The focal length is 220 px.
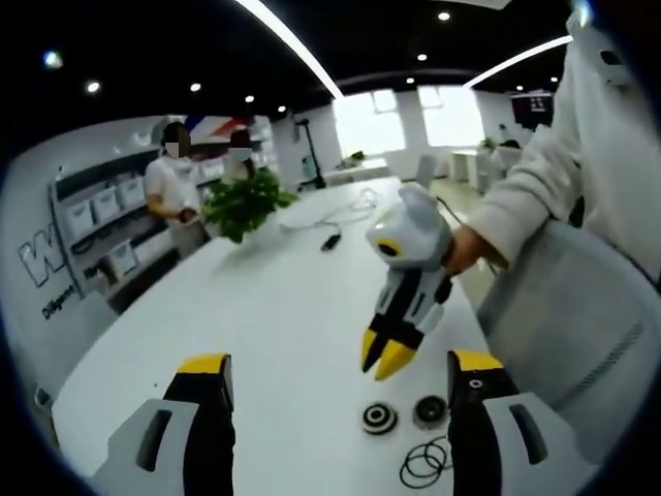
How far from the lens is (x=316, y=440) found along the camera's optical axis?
0.189m

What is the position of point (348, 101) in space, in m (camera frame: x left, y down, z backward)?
(-0.290, -3.568, -4.264)

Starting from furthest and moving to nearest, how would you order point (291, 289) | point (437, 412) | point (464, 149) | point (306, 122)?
point (464, 149) → point (306, 122) → point (291, 289) → point (437, 412)

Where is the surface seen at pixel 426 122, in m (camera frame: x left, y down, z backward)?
(-2.077, -3.036, -4.117)

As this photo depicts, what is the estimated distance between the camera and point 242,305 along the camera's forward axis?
1.620 feet

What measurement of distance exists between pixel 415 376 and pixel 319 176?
6.807 feet

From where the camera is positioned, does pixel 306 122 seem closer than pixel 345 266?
No

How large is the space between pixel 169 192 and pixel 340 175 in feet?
8.086

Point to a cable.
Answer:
(332,223)

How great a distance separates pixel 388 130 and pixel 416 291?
5172mm

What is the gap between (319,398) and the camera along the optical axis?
24.7 centimetres

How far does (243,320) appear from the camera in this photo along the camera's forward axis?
1.433 feet

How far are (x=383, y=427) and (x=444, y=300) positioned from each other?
154 millimetres

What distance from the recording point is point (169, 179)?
1.060 meters

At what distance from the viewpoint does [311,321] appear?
398mm

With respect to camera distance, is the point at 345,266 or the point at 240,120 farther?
the point at 240,120

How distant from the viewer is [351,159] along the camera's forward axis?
151.74 inches

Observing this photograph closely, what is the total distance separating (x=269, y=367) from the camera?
1.019ft
